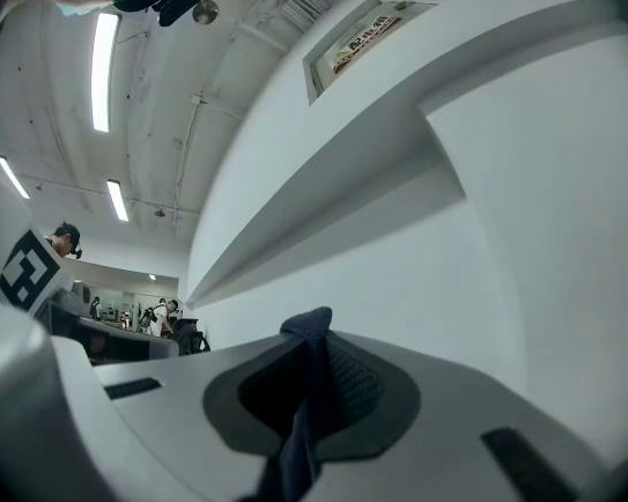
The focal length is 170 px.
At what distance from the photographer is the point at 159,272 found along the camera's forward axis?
146.19 inches

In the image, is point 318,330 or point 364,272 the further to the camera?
point 364,272

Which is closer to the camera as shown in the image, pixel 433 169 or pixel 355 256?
pixel 433 169

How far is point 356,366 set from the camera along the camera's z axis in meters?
0.070

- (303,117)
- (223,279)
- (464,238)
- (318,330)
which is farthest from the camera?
(223,279)

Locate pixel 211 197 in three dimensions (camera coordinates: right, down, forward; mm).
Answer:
(-1246, -642, 1881)

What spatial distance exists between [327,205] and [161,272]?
5255mm

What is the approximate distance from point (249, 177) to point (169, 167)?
2.783m

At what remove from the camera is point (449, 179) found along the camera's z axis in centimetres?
26.9

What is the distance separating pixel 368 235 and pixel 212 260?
3.175 ft

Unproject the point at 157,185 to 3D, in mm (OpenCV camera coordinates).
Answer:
(-2869, -1169, 2457)

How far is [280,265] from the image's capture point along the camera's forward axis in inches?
27.13

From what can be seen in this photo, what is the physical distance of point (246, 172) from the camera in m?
0.722

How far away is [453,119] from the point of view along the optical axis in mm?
173

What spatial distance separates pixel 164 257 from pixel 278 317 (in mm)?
5011

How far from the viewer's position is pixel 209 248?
1165 millimetres

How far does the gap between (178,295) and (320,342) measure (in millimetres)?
5442

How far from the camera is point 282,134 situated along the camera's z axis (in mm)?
484

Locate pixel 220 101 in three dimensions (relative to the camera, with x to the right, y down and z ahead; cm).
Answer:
(-97.4, -153.0, 132.3)

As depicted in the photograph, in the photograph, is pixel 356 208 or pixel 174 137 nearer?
pixel 356 208

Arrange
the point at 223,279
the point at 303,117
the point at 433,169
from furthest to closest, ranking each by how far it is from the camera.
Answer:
1. the point at 223,279
2. the point at 303,117
3. the point at 433,169

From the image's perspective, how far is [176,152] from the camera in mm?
1989

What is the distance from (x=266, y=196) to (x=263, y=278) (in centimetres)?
44.1
